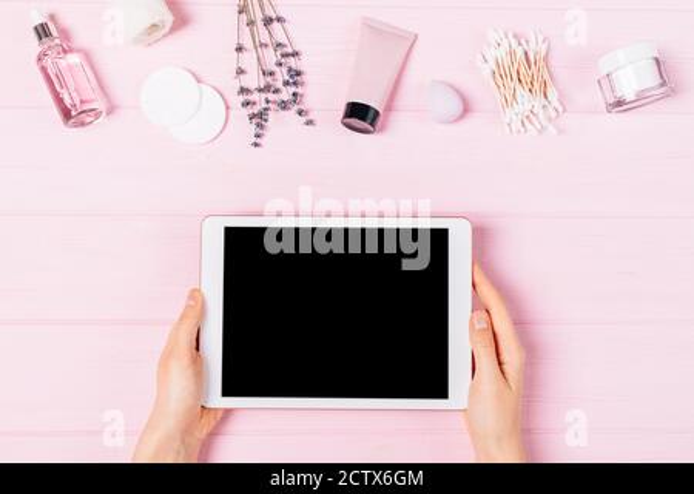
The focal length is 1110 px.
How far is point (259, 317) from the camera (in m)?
1.00
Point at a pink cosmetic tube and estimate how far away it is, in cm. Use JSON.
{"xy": [375, 73], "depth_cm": 102.3}
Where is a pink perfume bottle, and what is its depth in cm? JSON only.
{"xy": [67, 77], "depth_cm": 102.0}
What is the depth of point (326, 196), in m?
1.03
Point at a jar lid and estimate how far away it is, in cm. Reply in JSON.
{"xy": [626, 56], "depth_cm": 100.0}
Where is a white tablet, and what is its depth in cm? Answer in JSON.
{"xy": [336, 312], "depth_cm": 99.6}
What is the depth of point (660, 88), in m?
1.02
